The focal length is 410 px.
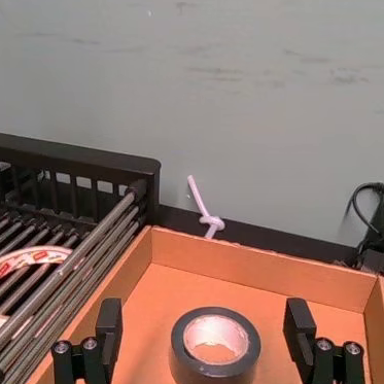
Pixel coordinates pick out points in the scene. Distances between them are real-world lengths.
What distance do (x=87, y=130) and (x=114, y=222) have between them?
209 mm

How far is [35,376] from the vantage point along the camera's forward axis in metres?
0.22

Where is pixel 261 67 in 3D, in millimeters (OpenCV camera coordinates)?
(65, -118, 382)

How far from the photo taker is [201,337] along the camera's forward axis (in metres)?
0.29

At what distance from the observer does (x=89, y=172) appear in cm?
37.2

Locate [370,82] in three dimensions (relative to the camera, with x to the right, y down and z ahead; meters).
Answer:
(0.157, -0.096, 0.355)

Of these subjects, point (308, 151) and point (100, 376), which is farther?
point (308, 151)

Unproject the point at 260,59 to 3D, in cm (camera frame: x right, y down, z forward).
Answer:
(6.4, -12.4, 38.0)

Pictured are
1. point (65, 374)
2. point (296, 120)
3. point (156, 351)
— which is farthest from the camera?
point (296, 120)

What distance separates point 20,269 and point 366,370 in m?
0.28

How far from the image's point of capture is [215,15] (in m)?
0.38

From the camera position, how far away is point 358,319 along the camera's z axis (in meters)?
0.33

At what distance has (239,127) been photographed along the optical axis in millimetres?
414

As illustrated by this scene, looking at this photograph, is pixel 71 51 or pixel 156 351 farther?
pixel 71 51

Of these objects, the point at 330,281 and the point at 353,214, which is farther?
the point at 353,214

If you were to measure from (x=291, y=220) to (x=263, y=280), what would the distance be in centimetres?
10.9

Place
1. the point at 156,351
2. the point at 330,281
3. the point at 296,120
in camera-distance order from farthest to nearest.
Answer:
the point at 296,120, the point at 330,281, the point at 156,351

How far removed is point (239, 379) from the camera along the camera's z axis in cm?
24.8

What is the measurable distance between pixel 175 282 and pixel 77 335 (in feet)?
0.39

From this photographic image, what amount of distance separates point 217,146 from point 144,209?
115mm

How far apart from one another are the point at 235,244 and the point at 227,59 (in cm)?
17.7

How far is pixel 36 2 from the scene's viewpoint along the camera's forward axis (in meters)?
0.44

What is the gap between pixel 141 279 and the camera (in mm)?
360
